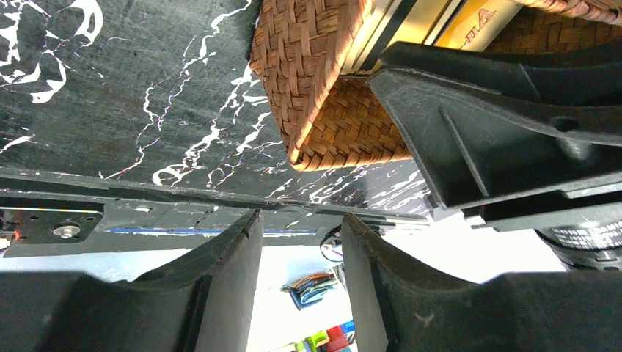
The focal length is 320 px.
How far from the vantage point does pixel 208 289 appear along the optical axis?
0.223 feet

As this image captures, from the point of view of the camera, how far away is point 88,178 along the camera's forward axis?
0.249m

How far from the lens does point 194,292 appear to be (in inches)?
2.37

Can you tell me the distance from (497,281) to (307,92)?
0.118 m

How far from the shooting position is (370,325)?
0.279ft

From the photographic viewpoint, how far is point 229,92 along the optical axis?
217 millimetres

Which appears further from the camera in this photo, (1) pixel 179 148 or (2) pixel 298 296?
(2) pixel 298 296

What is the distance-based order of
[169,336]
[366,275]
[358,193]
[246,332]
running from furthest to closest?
[358,193] → [246,332] → [366,275] → [169,336]

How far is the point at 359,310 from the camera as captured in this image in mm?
100

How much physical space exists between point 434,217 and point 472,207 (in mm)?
582

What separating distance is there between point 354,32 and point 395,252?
0.252 ft

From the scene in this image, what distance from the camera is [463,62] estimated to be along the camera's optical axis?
158mm

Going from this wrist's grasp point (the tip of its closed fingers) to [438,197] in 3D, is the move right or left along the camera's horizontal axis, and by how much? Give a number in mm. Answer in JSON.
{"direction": "right", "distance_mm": 72}

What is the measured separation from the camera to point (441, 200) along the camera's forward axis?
165 millimetres

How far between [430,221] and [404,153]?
0.739 metres

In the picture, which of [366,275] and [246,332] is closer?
[366,275]

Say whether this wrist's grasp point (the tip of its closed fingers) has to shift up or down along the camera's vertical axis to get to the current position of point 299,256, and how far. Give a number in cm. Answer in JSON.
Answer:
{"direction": "down", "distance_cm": 15.7}

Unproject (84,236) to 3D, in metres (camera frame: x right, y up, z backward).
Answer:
(-0.228, -0.059, -0.324)

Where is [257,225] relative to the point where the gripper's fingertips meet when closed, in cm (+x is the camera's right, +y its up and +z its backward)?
(-1.8, -0.1, 1.8)

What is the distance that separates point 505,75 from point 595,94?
3.6 centimetres

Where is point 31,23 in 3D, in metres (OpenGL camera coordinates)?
(-0.123, 0.070, -0.141)

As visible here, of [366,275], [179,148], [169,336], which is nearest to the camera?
[169,336]

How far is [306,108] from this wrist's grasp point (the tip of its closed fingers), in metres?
0.050

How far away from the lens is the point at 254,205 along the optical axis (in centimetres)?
40.0

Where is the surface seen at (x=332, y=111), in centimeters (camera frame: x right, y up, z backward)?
(1.7, 4.3, -20.0)

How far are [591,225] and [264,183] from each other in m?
0.273
